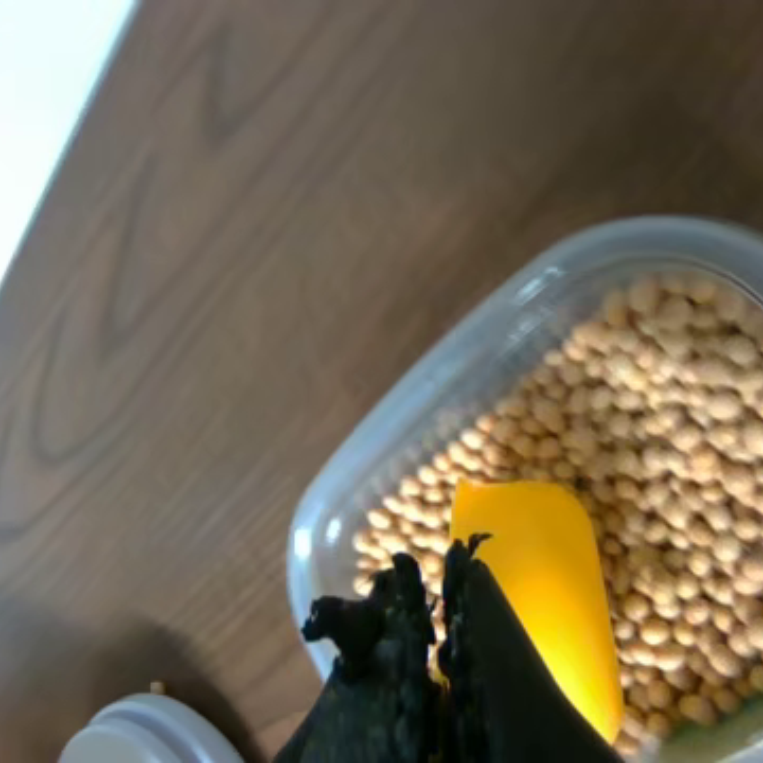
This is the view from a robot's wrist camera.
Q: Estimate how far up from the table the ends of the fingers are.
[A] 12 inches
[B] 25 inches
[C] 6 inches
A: [C]
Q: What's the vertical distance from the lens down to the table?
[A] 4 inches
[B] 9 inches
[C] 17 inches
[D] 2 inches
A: [B]
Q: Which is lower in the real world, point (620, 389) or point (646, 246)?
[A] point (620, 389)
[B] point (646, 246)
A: [A]
